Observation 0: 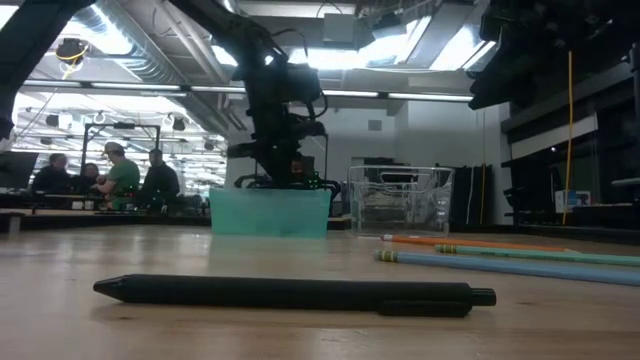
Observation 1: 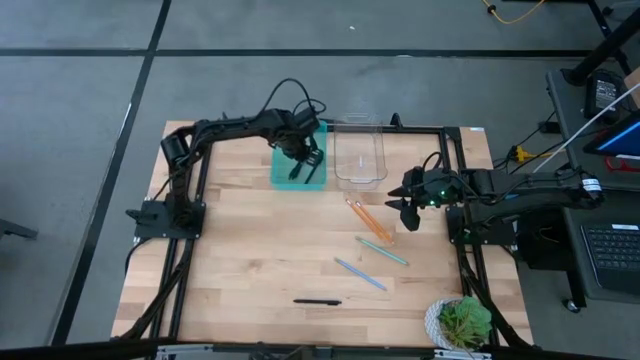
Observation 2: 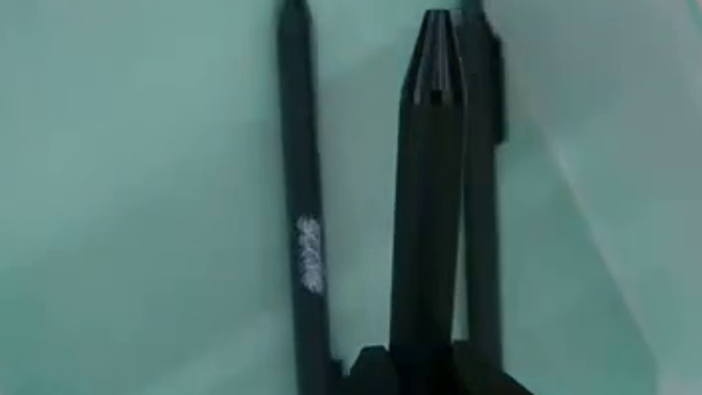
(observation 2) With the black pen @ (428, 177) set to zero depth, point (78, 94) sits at 6.5cm.
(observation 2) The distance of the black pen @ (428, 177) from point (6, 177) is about 11.5cm.
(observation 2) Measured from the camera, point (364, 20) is 17.6cm away.
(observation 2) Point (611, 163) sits 19.1cm from the camera.
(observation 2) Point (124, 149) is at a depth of 16.4cm.
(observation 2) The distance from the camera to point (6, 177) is 15.9cm.
